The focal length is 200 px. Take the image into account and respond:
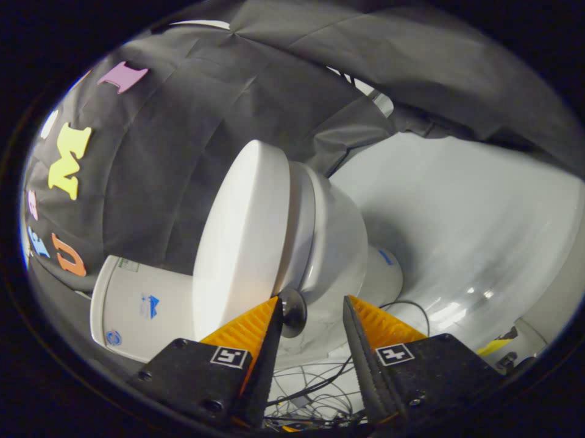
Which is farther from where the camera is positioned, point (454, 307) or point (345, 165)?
point (345, 165)

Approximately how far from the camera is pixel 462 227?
0.354 meters

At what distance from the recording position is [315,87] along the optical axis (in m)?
0.671

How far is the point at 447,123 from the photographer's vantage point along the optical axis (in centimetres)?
38.2

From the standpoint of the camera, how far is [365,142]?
0.819 m

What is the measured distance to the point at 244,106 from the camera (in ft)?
2.493

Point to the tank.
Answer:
(138, 308)

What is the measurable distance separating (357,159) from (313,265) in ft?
2.741

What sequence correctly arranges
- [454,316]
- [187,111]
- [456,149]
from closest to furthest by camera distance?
[454,316] → [456,149] → [187,111]

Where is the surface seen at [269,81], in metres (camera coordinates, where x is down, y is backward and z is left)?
(-0.712, -0.668, 0.131)

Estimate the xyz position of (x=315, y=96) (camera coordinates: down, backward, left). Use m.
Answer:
(-0.640, -0.717, -0.087)

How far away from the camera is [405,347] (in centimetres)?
5.9

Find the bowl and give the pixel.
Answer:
(333, 243)

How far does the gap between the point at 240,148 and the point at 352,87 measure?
2.041ft

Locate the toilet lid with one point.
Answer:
(242,237)

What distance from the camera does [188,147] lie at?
30.31 inches

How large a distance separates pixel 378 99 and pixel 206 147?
0.998 metres

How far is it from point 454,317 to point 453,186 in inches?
16.14

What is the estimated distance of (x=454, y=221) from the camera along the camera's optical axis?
0.381 metres

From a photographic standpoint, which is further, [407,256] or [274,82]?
[274,82]
